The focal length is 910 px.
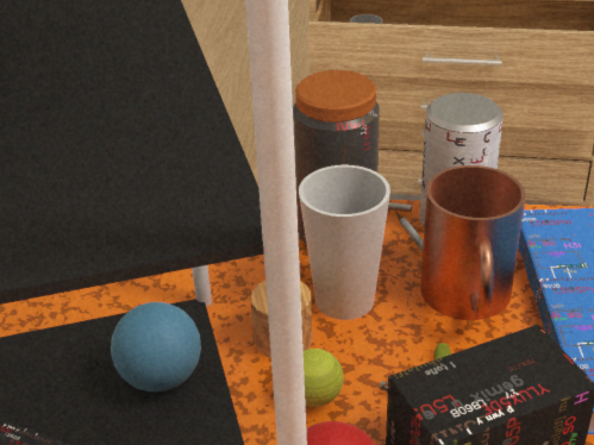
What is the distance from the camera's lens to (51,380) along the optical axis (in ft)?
2.297

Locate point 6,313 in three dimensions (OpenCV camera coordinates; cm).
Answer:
(-24.8, 7.8, 77.3)

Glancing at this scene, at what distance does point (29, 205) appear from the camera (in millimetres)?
359

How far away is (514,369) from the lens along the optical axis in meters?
0.600

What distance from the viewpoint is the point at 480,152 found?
2.536 feet

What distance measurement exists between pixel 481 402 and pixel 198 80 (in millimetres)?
284

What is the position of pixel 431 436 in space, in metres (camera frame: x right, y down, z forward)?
(0.083, 0.132, 0.558)

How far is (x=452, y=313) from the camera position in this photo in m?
0.746

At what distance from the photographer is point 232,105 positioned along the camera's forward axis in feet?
9.528

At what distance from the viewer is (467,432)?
1.833 ft

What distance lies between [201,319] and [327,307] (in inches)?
4.13

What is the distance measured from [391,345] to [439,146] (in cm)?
17.8

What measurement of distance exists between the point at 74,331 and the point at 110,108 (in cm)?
36.7

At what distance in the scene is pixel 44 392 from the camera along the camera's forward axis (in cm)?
69.0
